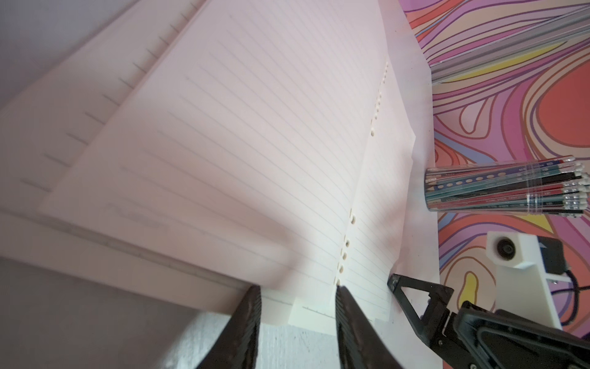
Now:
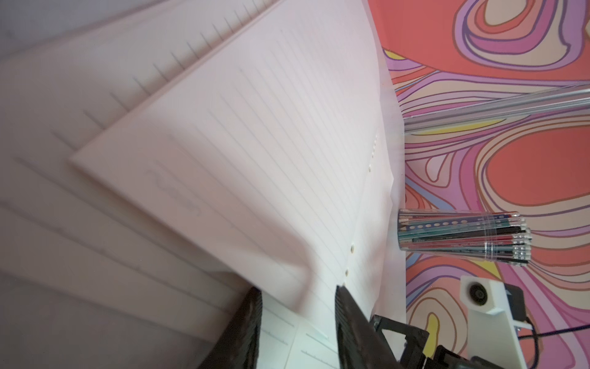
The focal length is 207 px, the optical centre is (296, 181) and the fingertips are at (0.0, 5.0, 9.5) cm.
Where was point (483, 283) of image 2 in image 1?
[512, 237]
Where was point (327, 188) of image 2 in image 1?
[313, 160]
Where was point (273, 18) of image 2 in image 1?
out of view
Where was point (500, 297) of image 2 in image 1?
[530, 250]
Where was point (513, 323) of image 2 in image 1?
[546, 276]
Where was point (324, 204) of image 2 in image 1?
[310, 175]
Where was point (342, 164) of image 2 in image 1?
[332, 133]
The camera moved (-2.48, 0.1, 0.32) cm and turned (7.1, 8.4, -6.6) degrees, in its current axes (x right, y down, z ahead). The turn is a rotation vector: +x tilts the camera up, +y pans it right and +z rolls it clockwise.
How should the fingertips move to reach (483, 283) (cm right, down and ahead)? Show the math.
Same point in image 1: (512, 237)
Lens distortion: small
Without the rotation = (512, 237) rotated by (-7.1, -8.4, 6.6) degrees = (456, 278)
Shift in x = 456 - 483 = -27 px
Pixels from centre = 456 - 296 = 160 px
Depth = (focal length × move right - pixels from centre × move ahead) / shift = (207 × (-2.48) - 160 × 0.32) / (-27) = (-513.36 - 51.2) / (-27) = -564.56 / (-27) = 20.9 cm
Right of the camera ≈ 19.0 cm
Down from the camera ≈ 9.6 cm
From the fingertips = (right, down, depth) - fingertips = (19.0, 9.6, 20.9) - (0.0, 5.0, 9.5) = (19.0, 4.6, 11.4) cm
If I closed now, would that point be between the fingertips? no
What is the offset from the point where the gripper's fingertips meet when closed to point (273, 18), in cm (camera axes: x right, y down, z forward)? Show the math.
Same point in image 1: out of view, so can't triangulate
Depth by eye ≈ 9.9 cm
Right of the camera ≈ -1.1 cm
Down from the camera ≈ -7.3 cm
From the fingertips = (right, down, depth) - fingertips = (-1.1, -7.3, 9.9) - (0.0, 5.0, 9.5) = (-1.1, -12.3, 0.4) cm
If I closed now, would that point be between the fingertips? no
